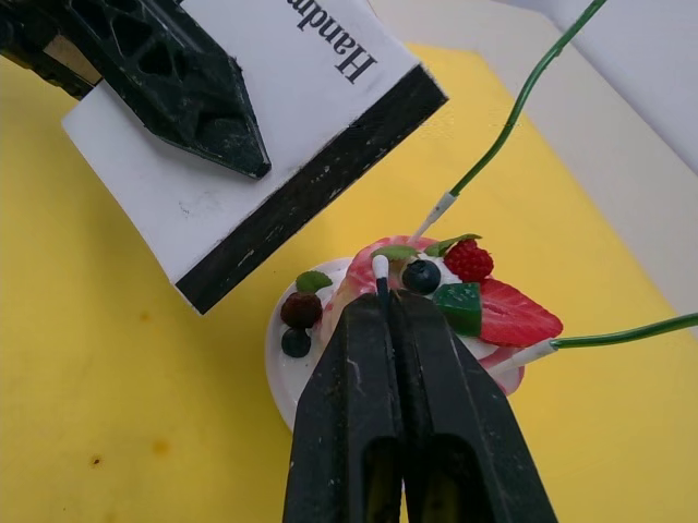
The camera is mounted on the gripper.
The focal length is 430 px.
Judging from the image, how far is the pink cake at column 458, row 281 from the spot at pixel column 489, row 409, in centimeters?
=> 9.9 centimeters
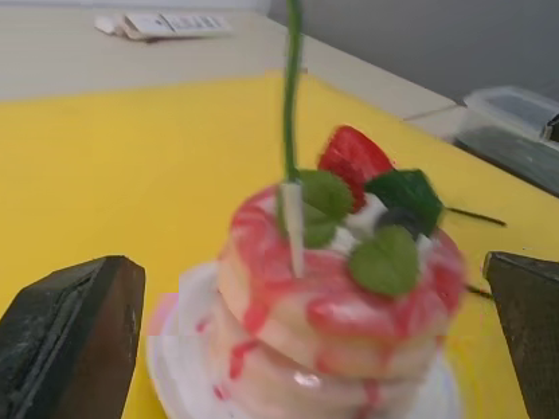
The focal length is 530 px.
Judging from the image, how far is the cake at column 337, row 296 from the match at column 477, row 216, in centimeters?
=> 23.9 centimeters
